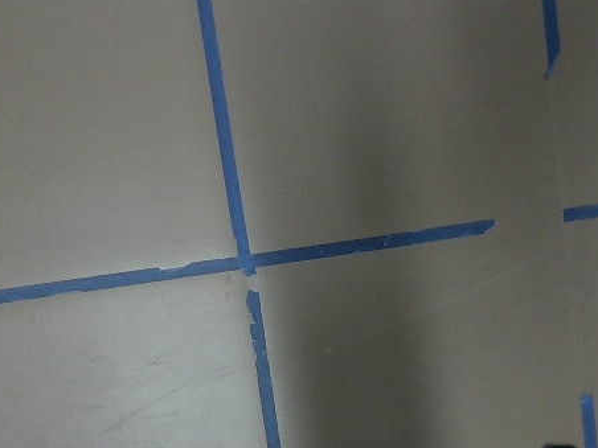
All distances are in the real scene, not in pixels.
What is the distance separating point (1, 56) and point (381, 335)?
0.338 meters

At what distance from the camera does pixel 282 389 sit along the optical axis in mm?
455

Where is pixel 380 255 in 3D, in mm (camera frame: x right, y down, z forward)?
(60, 24, 452)

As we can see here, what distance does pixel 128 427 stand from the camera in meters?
0.453

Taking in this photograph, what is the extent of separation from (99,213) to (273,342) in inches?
6.20

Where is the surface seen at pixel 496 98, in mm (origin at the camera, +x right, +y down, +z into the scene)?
(144, -91, 449)

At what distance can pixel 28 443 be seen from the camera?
452 millimetres

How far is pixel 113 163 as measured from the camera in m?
0.443

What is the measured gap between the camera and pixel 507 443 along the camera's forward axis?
46.2 cm

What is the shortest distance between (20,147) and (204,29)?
0.511 feet

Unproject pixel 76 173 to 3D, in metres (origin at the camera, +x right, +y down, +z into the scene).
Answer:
(-0.160, -0.036, 0.443)

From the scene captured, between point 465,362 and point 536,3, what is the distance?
268 mm

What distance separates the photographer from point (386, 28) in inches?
17.48

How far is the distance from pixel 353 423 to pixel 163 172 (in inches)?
9.21

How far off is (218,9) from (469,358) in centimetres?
31.4

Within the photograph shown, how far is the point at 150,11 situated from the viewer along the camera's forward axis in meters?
0.438

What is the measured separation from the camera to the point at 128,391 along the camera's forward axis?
0.452 m

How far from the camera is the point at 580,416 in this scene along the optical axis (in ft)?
1.517
